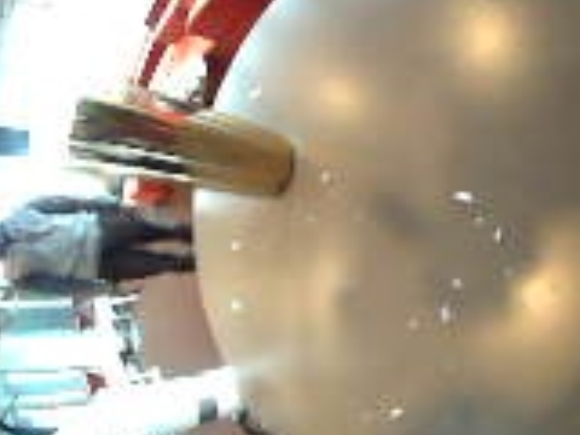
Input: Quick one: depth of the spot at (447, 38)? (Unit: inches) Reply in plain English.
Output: Relative to the camera, the spot at (447, 38) sits at a depth of 9.0 in.
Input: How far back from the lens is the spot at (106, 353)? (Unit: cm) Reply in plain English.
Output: The range from the camera to the spot at (106, 353) is 358.7 cm.
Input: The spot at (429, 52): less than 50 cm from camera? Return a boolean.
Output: True
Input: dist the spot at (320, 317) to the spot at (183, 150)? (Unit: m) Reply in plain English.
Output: The spot at (320, 317) and the spot at (183, 150) are 0.255 m apart.
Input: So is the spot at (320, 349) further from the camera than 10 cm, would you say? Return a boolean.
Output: True
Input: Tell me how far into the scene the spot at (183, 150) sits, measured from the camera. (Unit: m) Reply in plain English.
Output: From the viewpoint of this photo, the spot at (183, 150) is 0.287 m away.
